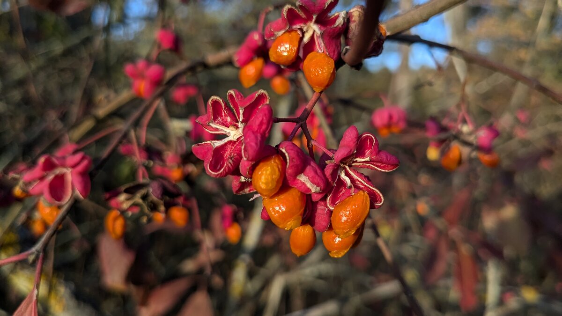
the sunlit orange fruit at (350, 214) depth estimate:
6.0cm
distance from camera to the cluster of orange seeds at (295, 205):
6.2cm
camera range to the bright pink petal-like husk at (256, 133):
6.0cm
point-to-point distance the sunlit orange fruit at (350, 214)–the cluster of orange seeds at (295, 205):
0.8cm
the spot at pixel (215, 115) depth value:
6.7cm
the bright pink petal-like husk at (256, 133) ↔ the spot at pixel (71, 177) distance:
4.7cm
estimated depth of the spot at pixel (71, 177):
8.5cm
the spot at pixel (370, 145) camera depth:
6.5cm
